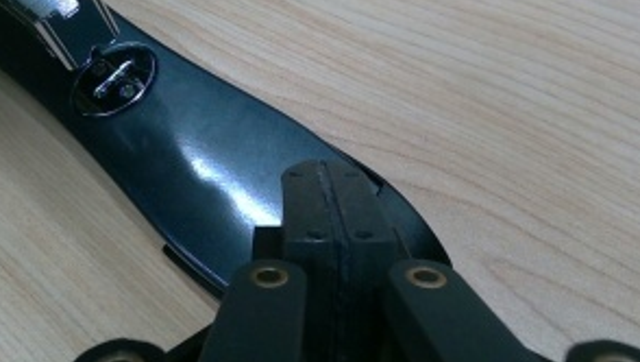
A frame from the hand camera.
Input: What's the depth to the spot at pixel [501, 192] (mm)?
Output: 134 mm.
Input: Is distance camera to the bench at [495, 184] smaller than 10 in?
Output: Yep
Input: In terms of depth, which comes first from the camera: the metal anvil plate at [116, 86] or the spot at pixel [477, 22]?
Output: The metal anvil plate at [116, 86] sits closer.
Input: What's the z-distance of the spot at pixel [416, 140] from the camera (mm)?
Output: It's about 142 mm away.
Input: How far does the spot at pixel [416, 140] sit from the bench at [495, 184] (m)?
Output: Close to 0.025 m.
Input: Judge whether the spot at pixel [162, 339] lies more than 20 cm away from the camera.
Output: Nope
